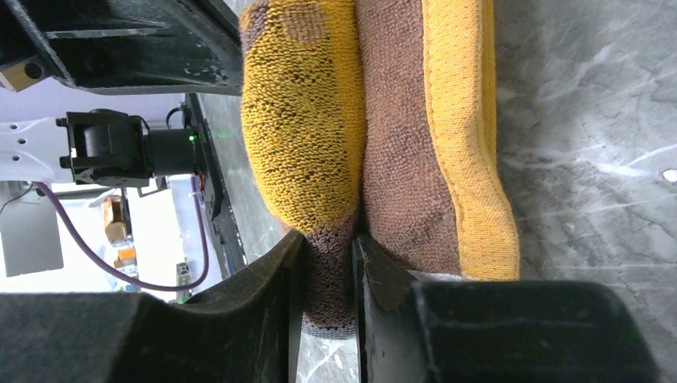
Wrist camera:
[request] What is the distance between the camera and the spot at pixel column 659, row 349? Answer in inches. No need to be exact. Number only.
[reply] 3
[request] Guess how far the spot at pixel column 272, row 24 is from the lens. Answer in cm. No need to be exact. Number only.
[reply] 11
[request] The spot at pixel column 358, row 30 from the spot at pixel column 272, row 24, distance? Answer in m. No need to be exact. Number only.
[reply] 0.03
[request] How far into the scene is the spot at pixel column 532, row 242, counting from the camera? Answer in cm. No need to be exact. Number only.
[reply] 10
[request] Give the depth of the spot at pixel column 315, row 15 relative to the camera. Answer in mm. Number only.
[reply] 106
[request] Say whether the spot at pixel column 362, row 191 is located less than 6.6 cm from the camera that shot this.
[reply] nope
